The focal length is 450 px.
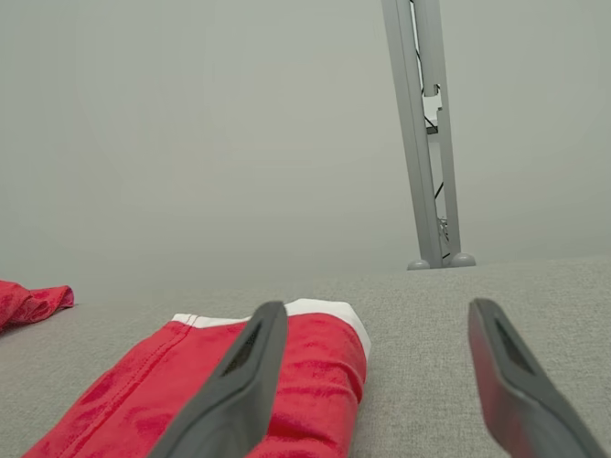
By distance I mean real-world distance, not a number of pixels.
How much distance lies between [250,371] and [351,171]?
630 millimetres

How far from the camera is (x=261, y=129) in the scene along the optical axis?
71.3 cm

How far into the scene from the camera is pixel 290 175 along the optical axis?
2.387 feet

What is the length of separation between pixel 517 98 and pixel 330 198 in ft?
1.006

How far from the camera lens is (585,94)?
56.5cm

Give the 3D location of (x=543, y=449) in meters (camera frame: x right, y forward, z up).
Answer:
(0.036, 0.061, -0.034)

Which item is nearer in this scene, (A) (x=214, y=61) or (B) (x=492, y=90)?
(B) (x=492, y=90)

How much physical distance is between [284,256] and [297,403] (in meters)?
0.579

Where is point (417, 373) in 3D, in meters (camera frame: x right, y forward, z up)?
(0.069, 0.269, -0.091)

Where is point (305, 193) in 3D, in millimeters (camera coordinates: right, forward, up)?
(0, 732, 55)

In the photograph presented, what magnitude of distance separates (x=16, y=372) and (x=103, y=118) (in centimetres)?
47.8

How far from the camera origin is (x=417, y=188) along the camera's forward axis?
0.680 metres

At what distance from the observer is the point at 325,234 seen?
74.8cm

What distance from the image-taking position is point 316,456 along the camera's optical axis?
7.35 inches

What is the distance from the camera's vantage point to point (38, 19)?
2.454 feet

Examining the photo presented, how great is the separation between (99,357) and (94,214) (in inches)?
20.51

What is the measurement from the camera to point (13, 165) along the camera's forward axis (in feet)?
2.843

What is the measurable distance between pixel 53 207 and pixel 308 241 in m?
0.472

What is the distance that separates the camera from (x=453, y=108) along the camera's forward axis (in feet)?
2.061

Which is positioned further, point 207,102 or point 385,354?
point 207,102

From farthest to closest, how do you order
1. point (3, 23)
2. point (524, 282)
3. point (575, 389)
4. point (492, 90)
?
1. point (3, 23)
2. point (492, 90)
3. point (524, 282)
4. point (575, 389)

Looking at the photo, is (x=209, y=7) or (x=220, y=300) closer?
(x=220, y=300)

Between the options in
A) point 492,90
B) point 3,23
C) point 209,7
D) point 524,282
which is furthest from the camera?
point 3,23
